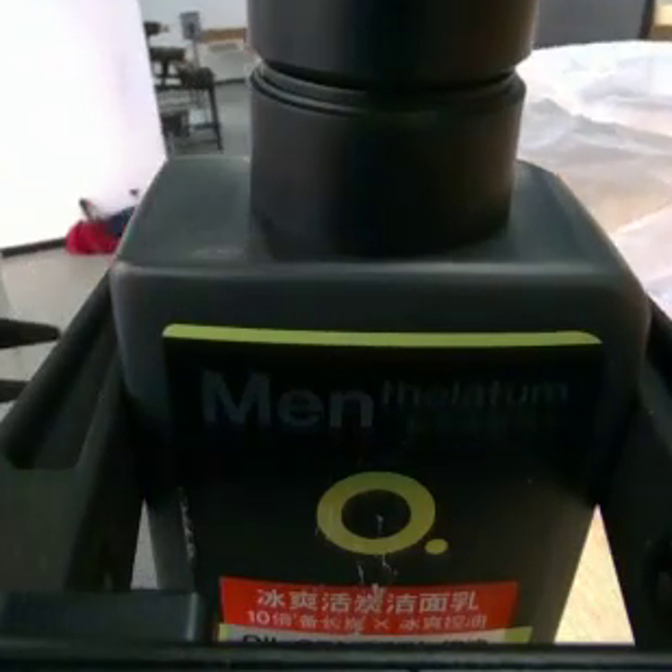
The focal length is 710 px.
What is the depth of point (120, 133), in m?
3.491
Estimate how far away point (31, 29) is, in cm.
323.0
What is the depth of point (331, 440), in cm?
8.4
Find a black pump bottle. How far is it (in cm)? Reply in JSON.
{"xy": [383, 307], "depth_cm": 7.8}
